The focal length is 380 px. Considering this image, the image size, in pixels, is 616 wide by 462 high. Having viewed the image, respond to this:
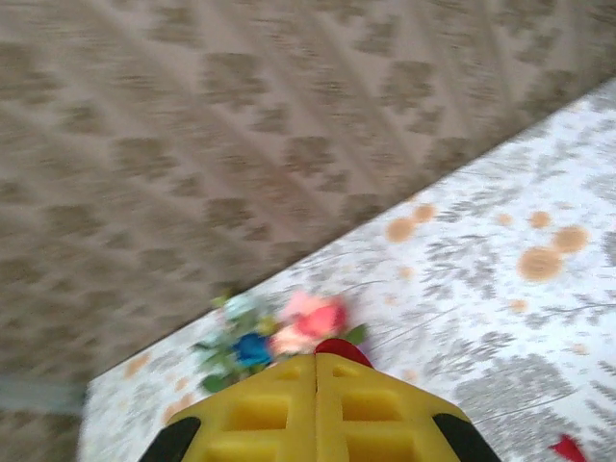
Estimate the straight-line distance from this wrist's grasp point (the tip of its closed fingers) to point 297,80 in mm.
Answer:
358

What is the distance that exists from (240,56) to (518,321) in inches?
15.68

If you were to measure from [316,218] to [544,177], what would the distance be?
0.302 meters

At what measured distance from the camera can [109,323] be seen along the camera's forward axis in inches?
26.56

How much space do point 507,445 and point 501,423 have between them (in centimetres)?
1.8

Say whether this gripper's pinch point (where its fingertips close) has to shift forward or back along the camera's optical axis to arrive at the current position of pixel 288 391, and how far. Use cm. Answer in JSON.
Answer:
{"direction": "back", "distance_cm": 2.1}

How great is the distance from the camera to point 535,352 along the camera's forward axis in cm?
38.1

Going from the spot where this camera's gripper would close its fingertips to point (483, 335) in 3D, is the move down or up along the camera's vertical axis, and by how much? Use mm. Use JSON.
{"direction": "down", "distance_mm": 81}

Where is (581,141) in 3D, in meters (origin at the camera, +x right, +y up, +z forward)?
(0.324, 0.106, 0.444)

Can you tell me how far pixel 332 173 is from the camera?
50.5cm

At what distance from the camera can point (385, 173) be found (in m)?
0.525

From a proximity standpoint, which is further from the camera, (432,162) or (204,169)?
(432,162)

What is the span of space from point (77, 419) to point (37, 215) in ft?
2.029

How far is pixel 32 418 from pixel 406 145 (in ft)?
2.997

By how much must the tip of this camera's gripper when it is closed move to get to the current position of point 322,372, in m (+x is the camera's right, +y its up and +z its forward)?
(0.001, 0.006, -0.014)

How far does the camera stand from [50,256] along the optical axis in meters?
0.518

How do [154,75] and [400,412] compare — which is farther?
[154,75]

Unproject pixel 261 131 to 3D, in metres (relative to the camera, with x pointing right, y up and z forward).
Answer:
(-0.057, 0.114, 0.432)

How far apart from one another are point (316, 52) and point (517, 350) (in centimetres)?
37.1

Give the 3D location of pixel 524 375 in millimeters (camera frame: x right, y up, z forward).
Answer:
(217, -147, 378)

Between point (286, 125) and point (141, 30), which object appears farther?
point (286, 125)

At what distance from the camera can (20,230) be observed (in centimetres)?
47.2

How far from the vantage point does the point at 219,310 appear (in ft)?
2.251

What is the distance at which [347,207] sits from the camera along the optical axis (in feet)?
1.842

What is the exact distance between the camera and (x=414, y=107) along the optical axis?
1.474 ft

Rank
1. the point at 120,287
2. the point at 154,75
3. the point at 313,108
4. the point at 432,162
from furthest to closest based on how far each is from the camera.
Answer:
the point at 120,287 → the point at 432,162 → the point at 313,108 → the point at 154,75

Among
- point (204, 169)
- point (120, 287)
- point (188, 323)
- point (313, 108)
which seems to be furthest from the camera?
point (188, 323)
